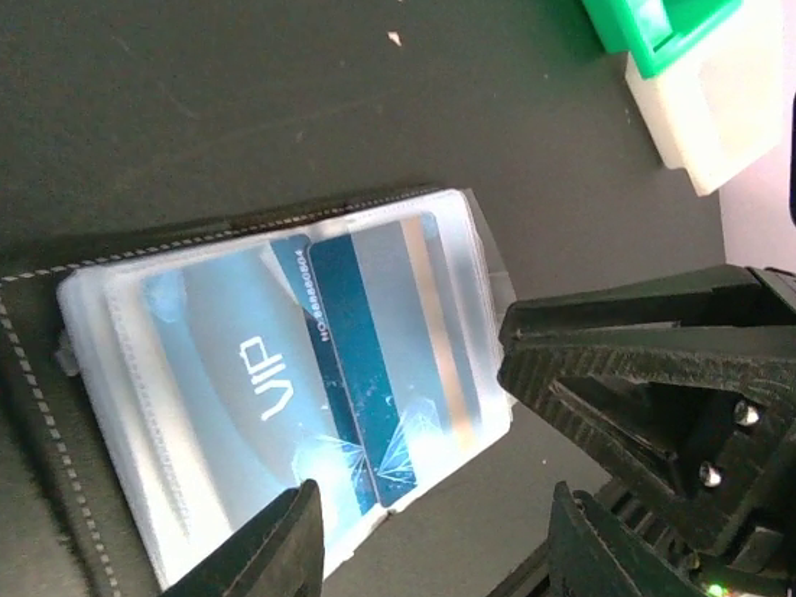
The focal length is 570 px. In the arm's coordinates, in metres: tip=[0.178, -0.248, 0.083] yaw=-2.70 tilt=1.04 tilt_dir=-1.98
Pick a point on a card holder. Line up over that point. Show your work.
Card holder: at (45, 398)
Where the gripper would land: (232, 485)
Offset right in the picture ≈ -0.037 m
Offset up in the picture ≈ 0.020 m
Picture right, in the arm's axes = (cos(yaw), sin(yaw)) = (cos(-2.70), sin(-2.70)) = (-0.904, -0.427)
Picture up, in the arm's axes = (-sin(yaw), cos(yaw)) = (0.427, -0.904)
Move = offset right × picture right + offset up × picture up = -0.037 × (-0.904, -0.427) + 0.020 × (0.427, -0.904) = (0.042, -0.002) m
Goal = tip + move = (0.178, -0.248) + (0.042, -0.002) = (0.220, -0.250) m
Distance to move = √(0.042² + (-0.002)²) = 0.042 m
Lined up to begin with (within 0.02 m)? 0.042 ≥ 0.02, so no
